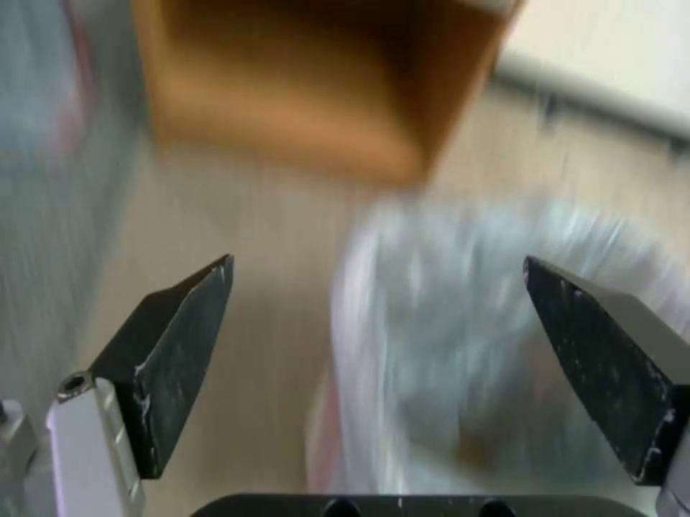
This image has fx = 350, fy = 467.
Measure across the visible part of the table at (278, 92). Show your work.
Real size ≈ 40.4 cm
Edges: (149, 92), (472, 92)
Size in pixels = 472 - 149 = 323 px
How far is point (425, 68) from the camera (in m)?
0.568
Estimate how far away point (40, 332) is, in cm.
38.3
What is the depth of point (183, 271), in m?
0.452
